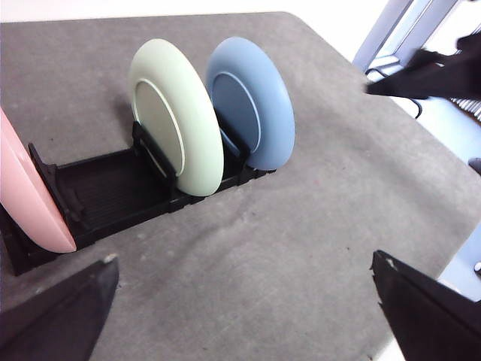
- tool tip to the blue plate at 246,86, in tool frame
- Left 0.1 centimetres / up 3.1 centimetres / forward 34.3 centimetres.
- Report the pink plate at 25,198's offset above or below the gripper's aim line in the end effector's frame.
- Down 3.4 centimetres.
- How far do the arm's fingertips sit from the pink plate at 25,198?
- Approximately 22.1 centimetres.
